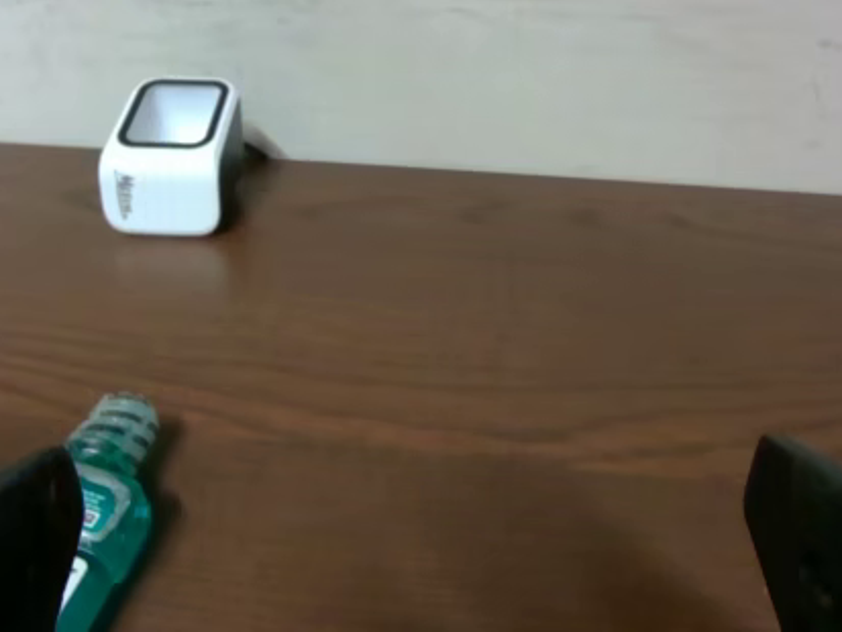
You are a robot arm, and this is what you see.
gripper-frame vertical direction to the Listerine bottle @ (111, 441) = down
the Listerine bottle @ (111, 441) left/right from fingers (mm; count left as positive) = 125
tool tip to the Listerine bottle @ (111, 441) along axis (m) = 0.152
